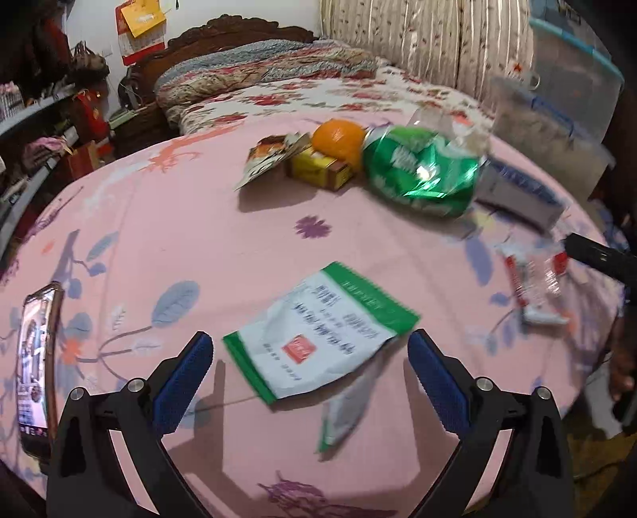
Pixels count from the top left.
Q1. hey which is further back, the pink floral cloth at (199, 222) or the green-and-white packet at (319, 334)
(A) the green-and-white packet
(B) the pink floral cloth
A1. B

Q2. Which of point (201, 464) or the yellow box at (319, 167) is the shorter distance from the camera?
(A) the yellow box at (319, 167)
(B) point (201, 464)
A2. B

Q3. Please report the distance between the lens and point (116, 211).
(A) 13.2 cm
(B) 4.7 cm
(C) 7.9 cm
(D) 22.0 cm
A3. D

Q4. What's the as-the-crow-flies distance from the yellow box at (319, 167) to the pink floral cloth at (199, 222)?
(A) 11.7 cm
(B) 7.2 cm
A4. A

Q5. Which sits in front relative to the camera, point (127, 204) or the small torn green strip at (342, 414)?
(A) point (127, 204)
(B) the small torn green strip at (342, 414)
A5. B

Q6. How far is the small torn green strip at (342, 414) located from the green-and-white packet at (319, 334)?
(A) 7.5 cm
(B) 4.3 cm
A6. B

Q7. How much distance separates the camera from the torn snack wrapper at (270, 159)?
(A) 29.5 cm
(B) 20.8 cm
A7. B

